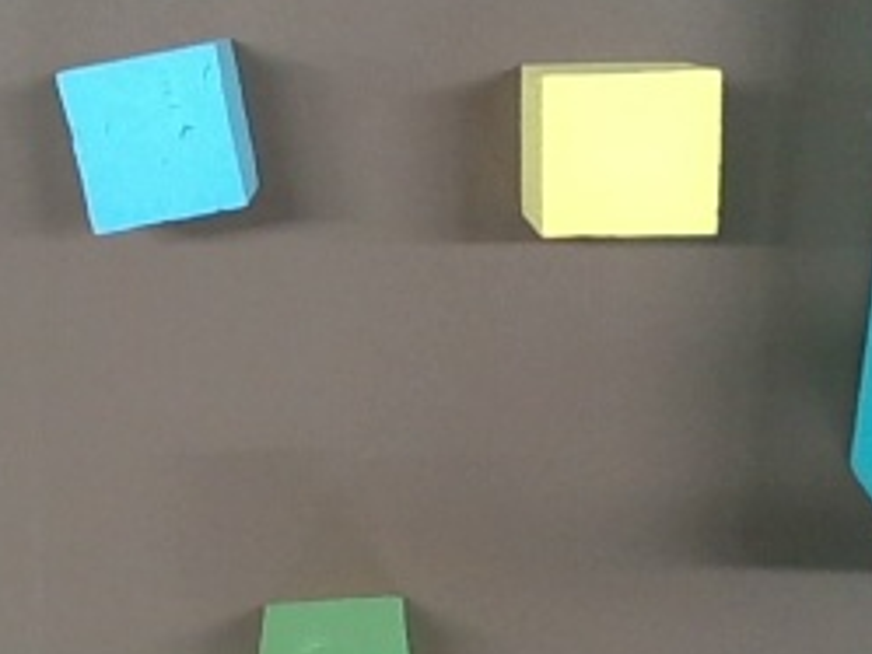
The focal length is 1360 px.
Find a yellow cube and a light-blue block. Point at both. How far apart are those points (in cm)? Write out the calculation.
Yellow cube: at (621, 134), depth ~ 48.1 cm
Light-blue block: at (162, 127), depth ~ 48.7 cm
Gap in the image plane ~ 16.3 cm
Depth gap = 48.7 - 48.1 = 0.6 cm
Straight-line distance = sqrt(gap in the image plane**2 + depth gap**2) = sqrt(16.3**2 + 0.6**2) = 16.3 cm
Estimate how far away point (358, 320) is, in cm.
56.2
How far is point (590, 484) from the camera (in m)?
0.576
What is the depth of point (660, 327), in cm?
56.0
